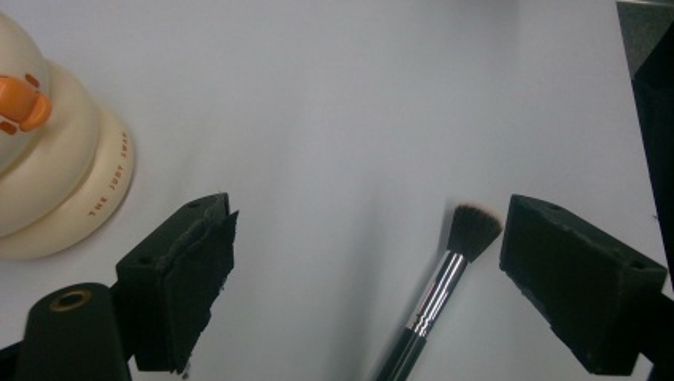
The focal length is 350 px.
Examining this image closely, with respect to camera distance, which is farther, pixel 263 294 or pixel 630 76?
pixel 630 76

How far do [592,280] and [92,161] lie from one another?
21.5 centimetres

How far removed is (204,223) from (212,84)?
0.190m

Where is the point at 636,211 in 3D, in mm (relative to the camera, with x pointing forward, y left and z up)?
(195, -173, -13)

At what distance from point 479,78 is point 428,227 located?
0.116m

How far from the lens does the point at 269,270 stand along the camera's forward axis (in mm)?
190

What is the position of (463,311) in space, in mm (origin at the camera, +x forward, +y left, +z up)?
(178, -66, -64)

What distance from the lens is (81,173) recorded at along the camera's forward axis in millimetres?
174

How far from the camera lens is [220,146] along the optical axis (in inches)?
8.72

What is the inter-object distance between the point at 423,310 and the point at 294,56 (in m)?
0.190

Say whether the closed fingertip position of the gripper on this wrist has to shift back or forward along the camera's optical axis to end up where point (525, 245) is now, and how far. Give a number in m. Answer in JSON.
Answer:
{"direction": "back", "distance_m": 0.022}

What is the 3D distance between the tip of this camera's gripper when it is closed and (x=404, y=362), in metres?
0.091

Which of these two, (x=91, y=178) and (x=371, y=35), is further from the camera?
(x=371, y=35)

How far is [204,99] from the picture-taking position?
237mm

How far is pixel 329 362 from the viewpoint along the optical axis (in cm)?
17.1

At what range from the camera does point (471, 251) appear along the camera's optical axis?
0.175 meters

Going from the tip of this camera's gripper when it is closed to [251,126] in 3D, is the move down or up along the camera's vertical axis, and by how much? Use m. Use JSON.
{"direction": "up", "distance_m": 0.049}

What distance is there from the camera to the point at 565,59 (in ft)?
0.787

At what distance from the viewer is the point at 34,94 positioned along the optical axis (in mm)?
138

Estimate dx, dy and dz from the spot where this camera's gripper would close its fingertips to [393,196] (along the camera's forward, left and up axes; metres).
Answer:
(0.092, -0.024, 0.003)

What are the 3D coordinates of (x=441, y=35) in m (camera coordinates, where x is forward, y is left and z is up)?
(0.252, -0.078, 0.114)

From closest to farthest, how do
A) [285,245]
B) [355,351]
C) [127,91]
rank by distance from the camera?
1. [355,351]
2. [285,245]
3. [127,91]

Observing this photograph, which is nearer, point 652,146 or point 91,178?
point 91,178

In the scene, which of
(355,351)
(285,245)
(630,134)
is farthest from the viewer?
(630,134)

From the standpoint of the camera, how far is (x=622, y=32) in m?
0.249

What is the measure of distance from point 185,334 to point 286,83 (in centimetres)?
19.9

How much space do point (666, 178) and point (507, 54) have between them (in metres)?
0.123
